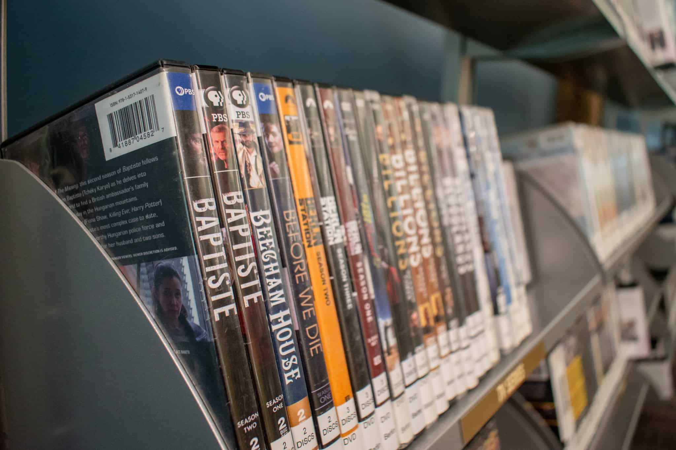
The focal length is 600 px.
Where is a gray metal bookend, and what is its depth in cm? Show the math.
Position in the image: (556, 261)
Endpoints: (528, 175), (571, 326)
Span in the image = sqrt((571 - 528)^2 + (326 - 175)^2) = 157 px
Physical span ≈ 16.2 cm
Depth = focal length * physical span / span in the image = 600 * 16.2 / 157 = 61.9 cm
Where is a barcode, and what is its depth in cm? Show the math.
Position in the image: (133, 120)
Endpoints: (110, 134), (155, 107)
Span in the image = sqrt((155 - 110)^2 + (134 - 107)^2) = 52 px
Physical span ≈ 2.1 cm
Depth = focal length * physical span / span in the image = 600 * 2.1 / 52 = 24.2 cm
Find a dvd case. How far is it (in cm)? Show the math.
Position in the image: (399, 245)
Endpoints: (370, 91), (426, 423)
Span in the image = sqrt((426 - 370)^2 + (423 - 91)^2) = 337 px
Physical span ≈ 19.4 cm
Depth = focal length * physical span / span in the image = 600 * 19.4 / 337 = 34.5 cm
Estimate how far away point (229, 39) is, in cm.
45.7
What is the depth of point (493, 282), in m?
0.430
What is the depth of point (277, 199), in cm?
28.2
